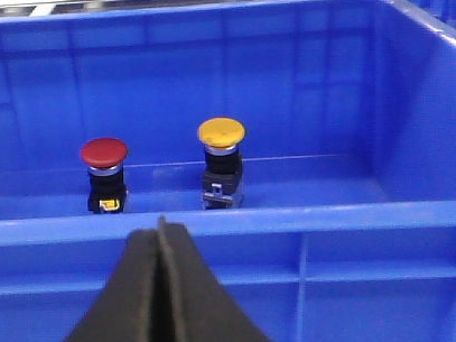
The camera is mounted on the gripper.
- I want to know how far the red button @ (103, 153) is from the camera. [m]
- 0.434 m
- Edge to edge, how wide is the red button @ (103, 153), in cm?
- 3.8 cm
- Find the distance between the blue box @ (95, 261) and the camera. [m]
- 0.214 m
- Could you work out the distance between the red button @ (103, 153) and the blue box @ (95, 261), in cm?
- 22.3 cm
